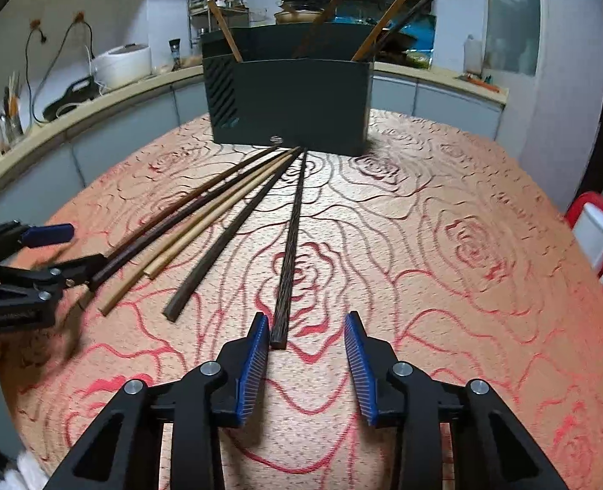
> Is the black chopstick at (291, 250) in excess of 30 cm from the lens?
no
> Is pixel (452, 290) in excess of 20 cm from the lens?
no
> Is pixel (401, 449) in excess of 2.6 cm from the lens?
yes
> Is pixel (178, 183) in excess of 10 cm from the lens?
yes
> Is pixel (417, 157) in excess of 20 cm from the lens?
yes
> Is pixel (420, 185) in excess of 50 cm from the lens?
no
